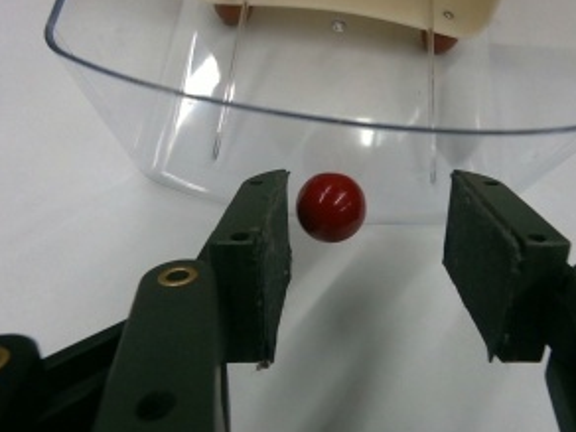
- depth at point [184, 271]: 7.5 centimeters
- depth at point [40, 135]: 15.7 centimeters
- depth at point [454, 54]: 19.3 centimeters
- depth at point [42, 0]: 20.1 centimeters
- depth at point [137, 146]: 15.1 centimeters
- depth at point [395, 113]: 17.0 centimeters
